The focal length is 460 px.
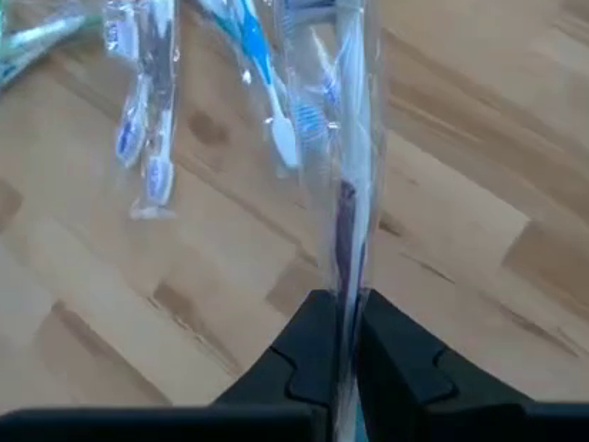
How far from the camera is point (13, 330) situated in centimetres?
32.5

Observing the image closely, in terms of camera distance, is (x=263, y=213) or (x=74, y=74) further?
(x=74, y=74)

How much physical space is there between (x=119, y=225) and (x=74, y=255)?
39 mm

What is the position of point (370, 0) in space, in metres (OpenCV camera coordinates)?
(0.050, -0.144, 0.301)

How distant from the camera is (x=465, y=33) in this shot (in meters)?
0.28

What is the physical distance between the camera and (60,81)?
0.35 metres

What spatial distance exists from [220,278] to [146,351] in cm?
6.8

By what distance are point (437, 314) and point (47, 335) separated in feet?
0.85

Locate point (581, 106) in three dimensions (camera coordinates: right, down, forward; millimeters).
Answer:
(164, -66, 259)

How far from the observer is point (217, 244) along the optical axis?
11.76 inches

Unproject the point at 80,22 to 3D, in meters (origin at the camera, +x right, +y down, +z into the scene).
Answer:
(-0.157, -0.147, 0.342)

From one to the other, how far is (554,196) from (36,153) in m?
0.35

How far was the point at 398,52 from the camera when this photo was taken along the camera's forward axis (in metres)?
0.29

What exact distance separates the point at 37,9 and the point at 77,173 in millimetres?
139

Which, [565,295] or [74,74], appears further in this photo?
[74,74]

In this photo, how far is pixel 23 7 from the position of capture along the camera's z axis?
361mm

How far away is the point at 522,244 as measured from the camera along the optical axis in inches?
10.04

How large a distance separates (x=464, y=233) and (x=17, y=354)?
308 millimetres

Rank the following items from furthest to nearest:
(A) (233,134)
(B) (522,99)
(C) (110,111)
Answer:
(C) (110,111), (A) (233,134), (B) (522,99)

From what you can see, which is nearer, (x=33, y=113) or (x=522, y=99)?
(x=522, y=99)

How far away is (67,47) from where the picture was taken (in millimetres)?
349

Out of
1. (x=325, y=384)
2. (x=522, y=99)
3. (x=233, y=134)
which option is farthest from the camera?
(x=233, y=134)

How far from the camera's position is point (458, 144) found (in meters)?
0.27
